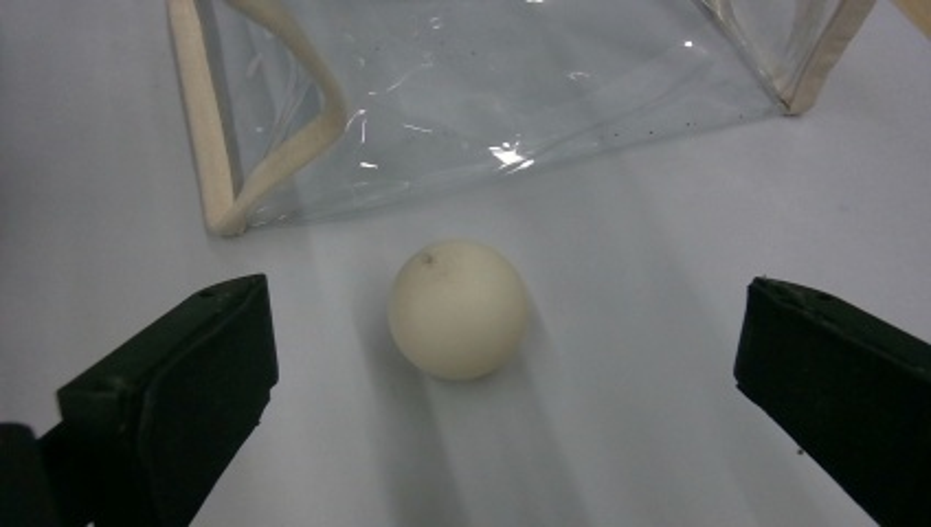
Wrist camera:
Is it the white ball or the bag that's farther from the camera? The bag.
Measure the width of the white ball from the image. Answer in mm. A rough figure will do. 37 mm.
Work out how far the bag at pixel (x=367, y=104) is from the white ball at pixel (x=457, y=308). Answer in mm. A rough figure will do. 113 mm.
